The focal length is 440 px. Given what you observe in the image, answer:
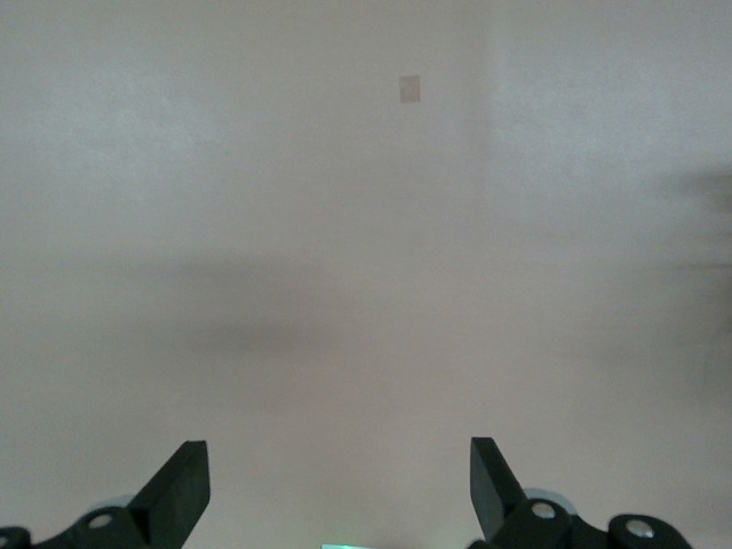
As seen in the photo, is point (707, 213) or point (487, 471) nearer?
point (487, 471)

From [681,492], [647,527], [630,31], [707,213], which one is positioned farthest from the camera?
[681,492]

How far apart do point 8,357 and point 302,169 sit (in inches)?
19.49

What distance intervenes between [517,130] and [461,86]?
8.4 centimetres

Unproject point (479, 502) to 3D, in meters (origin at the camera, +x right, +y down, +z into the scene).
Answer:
(0.034, 0.068, 0.135)

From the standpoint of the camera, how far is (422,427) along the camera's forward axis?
60.7cm

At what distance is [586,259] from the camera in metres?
0.549

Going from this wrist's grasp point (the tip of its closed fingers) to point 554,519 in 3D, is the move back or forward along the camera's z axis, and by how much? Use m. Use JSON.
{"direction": "back", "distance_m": 0.064}

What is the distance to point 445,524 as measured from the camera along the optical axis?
636 millimetres

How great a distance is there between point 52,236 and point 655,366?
0.809 metres

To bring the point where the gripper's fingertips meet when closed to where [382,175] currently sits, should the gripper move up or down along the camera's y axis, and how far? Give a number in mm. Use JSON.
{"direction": "up", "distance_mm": 189}

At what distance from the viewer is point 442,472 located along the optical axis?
62.0 centimetres

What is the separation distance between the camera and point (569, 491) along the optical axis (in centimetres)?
61.5

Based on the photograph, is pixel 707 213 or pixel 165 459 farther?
pixel 165 459

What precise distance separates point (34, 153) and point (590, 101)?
2.247ft

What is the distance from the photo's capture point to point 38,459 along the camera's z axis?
64.9cm

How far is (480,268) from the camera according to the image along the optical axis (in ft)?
1.832

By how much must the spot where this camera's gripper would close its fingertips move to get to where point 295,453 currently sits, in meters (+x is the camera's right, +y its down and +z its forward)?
(-0.094, 0.184, 0.461)

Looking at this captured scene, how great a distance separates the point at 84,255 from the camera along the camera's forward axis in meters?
0.581

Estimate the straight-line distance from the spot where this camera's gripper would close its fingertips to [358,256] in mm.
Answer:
409

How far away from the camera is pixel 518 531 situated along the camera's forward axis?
0.318 feet

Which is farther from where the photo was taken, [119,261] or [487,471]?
[119,261]

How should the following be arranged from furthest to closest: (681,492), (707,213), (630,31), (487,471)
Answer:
(681,492), (707,213), (630,31), (487,471)

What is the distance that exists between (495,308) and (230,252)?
0.348 m

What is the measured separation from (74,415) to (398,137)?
1.950ft

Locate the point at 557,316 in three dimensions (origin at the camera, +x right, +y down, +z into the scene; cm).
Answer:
(24.1, 4.7, 56.6)

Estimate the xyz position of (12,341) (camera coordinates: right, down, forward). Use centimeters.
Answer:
(-49.8, 8.6, 61.2)
